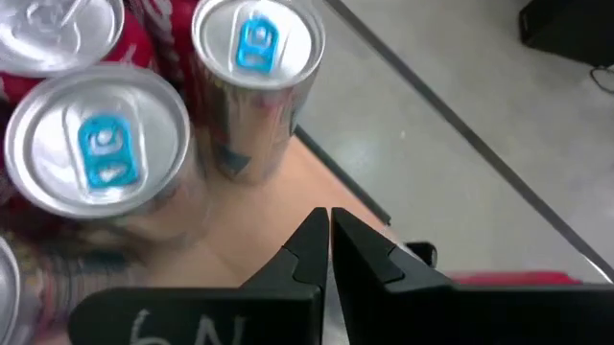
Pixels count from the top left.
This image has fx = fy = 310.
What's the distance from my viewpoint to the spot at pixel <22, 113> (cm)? 9.6 centimetres
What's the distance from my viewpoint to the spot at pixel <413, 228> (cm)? 133.4 centimetres
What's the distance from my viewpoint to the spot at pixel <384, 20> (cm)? 166.5 centimetres
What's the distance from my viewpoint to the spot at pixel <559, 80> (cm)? 179.6 centimetres
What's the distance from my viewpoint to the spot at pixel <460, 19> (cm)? 178.4 centimetres
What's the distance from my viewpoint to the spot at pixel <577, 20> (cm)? 157.9 centimetres
